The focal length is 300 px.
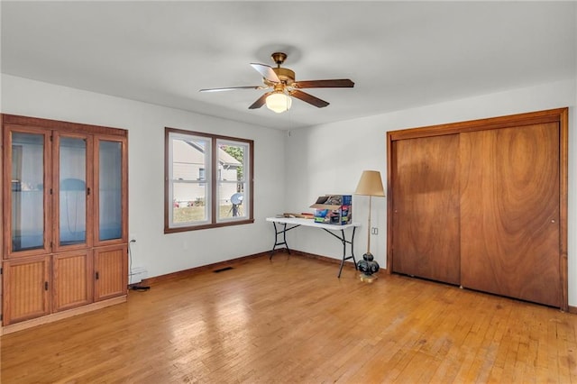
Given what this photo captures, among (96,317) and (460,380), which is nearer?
(460,380)

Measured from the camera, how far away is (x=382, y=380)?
6.97 ft

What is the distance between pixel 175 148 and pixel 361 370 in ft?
12.5

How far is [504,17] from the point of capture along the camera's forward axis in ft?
6.77

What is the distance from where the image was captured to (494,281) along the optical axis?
377cm

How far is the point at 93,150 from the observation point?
3363 millimetres

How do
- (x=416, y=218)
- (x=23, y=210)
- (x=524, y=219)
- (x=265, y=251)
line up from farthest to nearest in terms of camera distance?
(x=265, y=251) → (x=416, y=218) → (x=524, y=219) → (x=23, y=210)

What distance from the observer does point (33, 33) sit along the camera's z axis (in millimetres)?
2260

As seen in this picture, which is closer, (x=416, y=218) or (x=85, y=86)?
(x=85, y=86)

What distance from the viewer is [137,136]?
4.10 meters

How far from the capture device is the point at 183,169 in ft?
15.3

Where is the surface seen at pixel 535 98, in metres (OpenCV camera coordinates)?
(2.83, -1.07, 3.46)

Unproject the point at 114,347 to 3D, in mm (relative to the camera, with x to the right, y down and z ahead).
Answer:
(-1469, 1317, 2557)

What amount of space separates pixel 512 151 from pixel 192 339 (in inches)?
161

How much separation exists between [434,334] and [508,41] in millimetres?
2573

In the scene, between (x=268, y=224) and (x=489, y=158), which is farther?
(x=268, y=224)

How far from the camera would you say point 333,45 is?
8.04 ft

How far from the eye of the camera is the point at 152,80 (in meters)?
3.27

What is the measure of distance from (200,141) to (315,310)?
3129 millimetres

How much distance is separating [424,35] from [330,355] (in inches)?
103

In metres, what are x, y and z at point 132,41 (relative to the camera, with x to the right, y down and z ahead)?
(-1.22, -1.19, 2.37)

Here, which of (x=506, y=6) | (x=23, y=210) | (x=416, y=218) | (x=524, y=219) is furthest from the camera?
(x=416, y=218)

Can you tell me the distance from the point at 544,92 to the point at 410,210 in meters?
2.09
